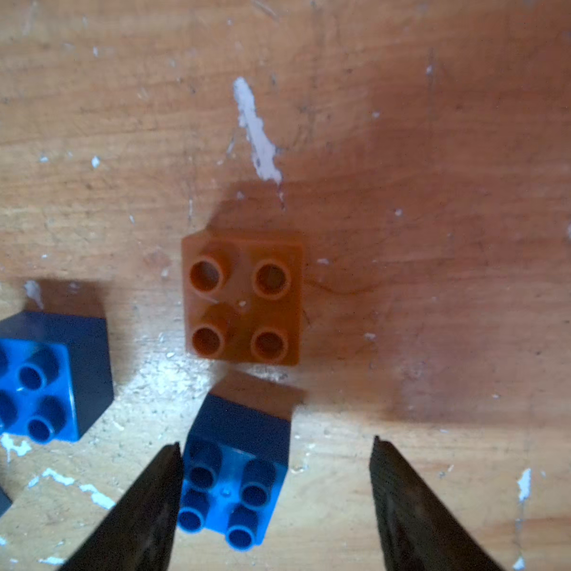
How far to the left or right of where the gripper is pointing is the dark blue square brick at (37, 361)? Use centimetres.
left 6.8cm
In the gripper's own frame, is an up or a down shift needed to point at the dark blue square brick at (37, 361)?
up
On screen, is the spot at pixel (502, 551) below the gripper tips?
yes
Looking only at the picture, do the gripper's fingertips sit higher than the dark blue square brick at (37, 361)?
no
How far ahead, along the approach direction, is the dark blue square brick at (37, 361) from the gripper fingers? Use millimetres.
about 8mm
